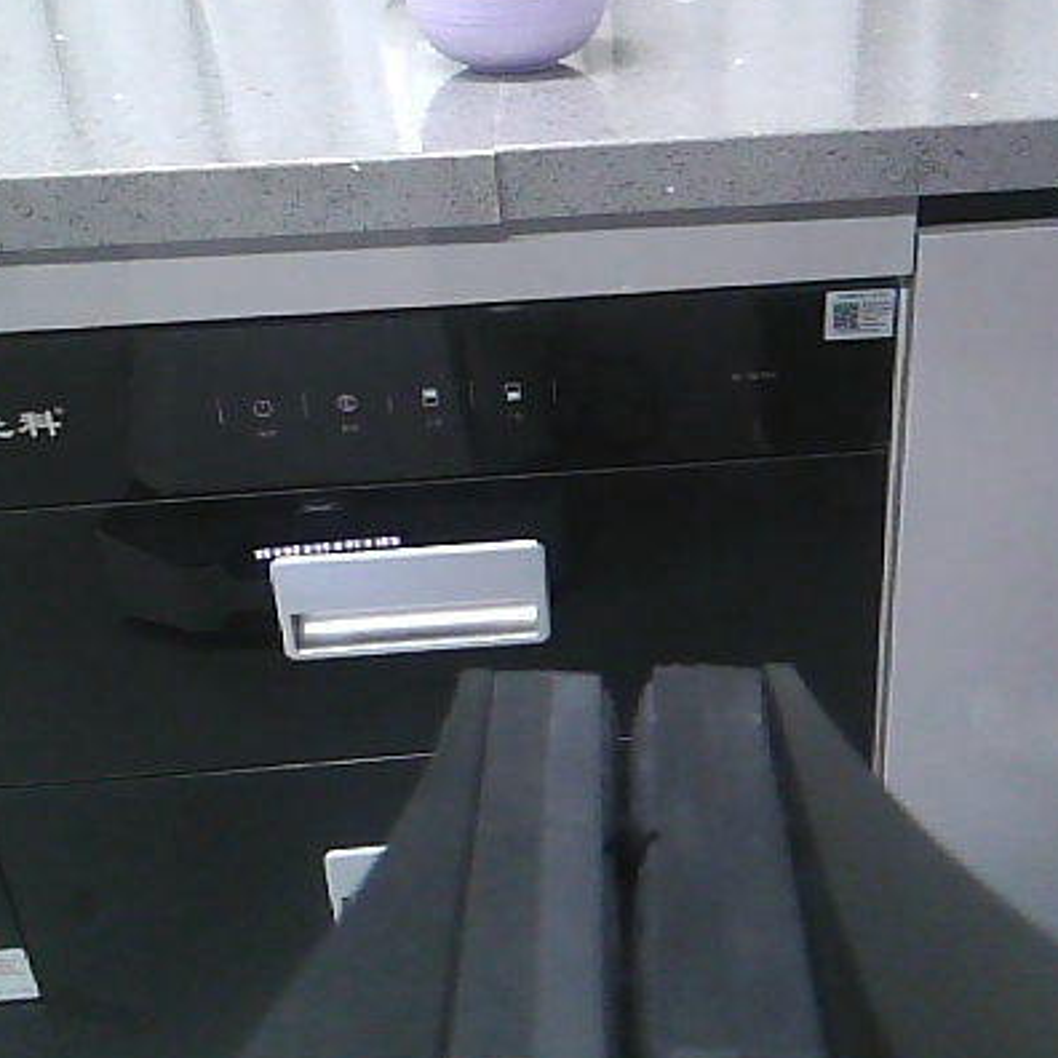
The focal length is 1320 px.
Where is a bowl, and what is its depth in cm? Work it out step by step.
Location: (503, 14)
Edge pixels: (416, 23), (605, 3)
Size in pixels = sqrt((605 - 416)^2 + (23 - 3)^2) = 190 px
True size ≈ 11.5 cm
Distance from the camera = focal length * true size / size in pixels = 1320 * 11.5 / 190 = 79.9 cm
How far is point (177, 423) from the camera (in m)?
0.755
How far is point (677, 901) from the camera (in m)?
0.083
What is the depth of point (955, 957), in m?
0.073
